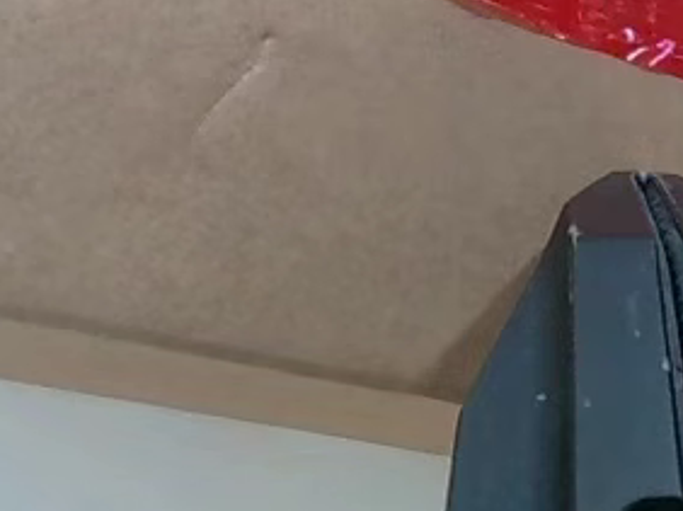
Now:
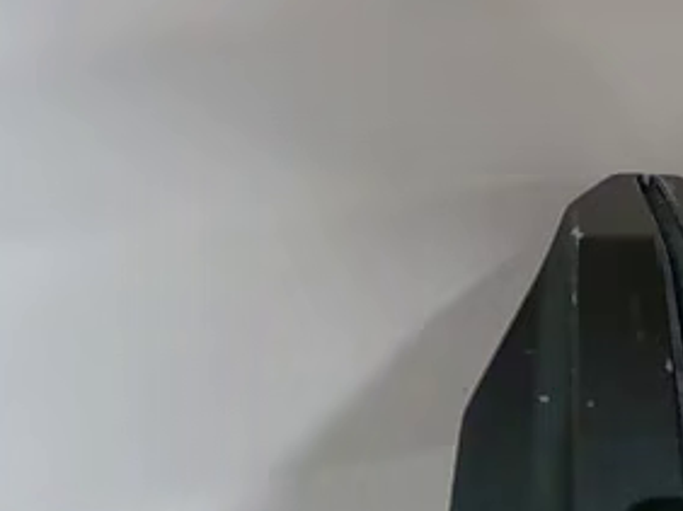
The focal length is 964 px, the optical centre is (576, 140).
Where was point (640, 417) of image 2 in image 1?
on the gripper
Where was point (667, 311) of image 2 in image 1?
on the gripper
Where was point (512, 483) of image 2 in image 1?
on the gripper
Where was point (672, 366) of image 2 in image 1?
on the gripper
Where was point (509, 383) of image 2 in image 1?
on the gripper
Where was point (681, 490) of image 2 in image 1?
on the gripper
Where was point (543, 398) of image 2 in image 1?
on the gripper
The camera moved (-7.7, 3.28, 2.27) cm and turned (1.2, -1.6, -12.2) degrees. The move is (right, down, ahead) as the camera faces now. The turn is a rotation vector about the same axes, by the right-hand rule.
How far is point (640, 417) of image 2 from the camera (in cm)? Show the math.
In image 1: it moves with the camera, so can't triangulate
Depth by eye ≈ 6.2 cm
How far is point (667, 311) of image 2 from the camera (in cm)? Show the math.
In image 1: it moves with the camera, so can't triangulate
Depth by eye ≈ 7.0 cm
